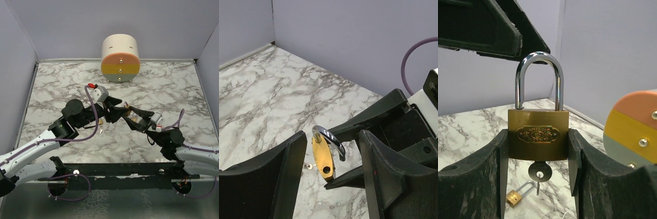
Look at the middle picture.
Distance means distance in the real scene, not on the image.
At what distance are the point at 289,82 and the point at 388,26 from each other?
0.412m

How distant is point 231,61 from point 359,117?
700mm

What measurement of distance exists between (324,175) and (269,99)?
499 millimetres

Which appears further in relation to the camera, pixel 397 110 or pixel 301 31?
pixel 301 31

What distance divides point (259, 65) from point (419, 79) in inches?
24.93

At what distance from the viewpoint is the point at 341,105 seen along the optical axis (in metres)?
0.656

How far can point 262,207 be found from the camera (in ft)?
0.223

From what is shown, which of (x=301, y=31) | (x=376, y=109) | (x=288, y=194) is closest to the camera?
(x=288, y=194)

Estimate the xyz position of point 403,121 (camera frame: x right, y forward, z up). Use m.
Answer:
(0.093, 0.214, -0.014)

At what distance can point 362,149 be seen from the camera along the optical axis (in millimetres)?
130

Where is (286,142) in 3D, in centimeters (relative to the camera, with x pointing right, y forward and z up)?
(-2.6, 11.5, -2.1)

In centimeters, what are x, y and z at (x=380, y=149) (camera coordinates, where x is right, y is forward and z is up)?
(2.9, 9.6, -2.2)

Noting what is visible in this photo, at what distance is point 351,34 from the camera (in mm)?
700

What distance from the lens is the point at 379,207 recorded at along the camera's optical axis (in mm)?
76

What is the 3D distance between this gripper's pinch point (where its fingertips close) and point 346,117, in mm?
476

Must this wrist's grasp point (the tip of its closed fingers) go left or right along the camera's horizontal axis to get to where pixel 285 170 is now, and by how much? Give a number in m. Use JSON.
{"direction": "left", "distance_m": 0.026}

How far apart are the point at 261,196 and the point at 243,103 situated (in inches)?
23.01

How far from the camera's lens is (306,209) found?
0.403 metres

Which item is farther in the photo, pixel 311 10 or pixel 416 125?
pixel 311 10

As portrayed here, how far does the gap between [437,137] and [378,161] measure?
0.512ft

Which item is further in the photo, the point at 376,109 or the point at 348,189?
the point at 348,189

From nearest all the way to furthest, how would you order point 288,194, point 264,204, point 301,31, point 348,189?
point 264,204 → point 288,194 → point 348,189 → point 301,31

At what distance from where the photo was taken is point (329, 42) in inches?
30.20

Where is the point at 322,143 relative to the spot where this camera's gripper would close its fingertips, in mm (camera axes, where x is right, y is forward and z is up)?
(-10, 39, -15)

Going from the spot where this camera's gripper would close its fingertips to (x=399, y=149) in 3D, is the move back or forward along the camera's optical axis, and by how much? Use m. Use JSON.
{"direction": "forward", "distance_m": 0.066}

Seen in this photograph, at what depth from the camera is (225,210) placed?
5.2 centimetres

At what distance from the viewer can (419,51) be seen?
604 millimetres
